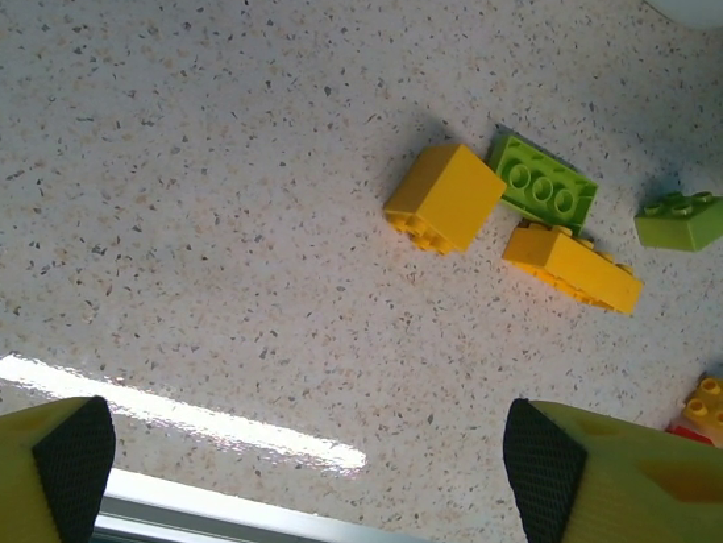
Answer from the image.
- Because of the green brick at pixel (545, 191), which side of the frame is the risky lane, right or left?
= right
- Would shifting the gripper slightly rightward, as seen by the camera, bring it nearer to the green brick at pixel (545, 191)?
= yes
